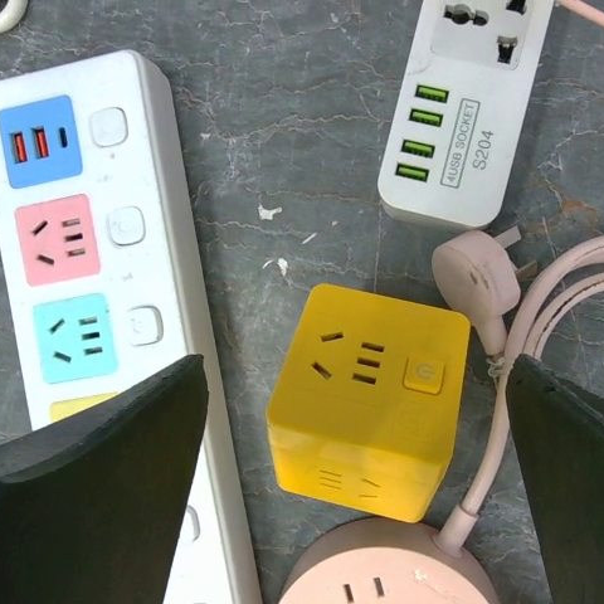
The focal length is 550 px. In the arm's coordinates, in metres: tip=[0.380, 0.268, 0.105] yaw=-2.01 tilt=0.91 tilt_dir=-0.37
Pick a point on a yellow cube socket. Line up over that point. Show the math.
Yellow cube socket: at (373, 340)
Going straight down, the gripper lands at: (365, 355)
Offset right in the image ~ 0.002 m
Offset up in the image ~ 0.005 m
Image right, in the arm's axes = (cos(yaw), sin(yaw)) = (cos(-2.01), sin(-2.01)) = (-0.425, -0.905)
Image up, in the arm's axes = (-sin(yaw), cos(yaw)) = (0.905, -0.425)
Move = offset right * image right + offset up * image up = 0.002 * (-0.425, -0.905) + 0.005 * (0.905, -0.425) = (0.004, -0.004) m
Target = tip + move = (0.380, 0.268) + (0.004, -0.004) = (0.384, 0.264) m
Distance to move = sqrt(0.004**2 + (-0.004)**2) = 0.006 m
Lined up already (within 0.02 m)? 0.006 < 0.02, so yes
